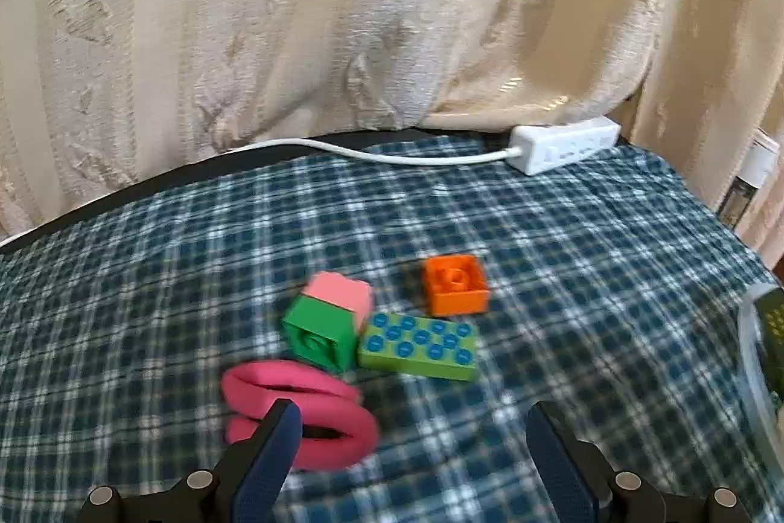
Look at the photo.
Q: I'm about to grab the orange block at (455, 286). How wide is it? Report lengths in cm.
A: 4 cm
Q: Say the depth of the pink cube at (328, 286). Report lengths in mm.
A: 194 mm
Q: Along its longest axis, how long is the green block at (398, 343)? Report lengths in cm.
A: 6 cm
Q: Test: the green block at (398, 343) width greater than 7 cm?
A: Nope
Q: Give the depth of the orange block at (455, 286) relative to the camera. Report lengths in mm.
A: 214 mm
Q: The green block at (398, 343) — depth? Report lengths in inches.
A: 8 in
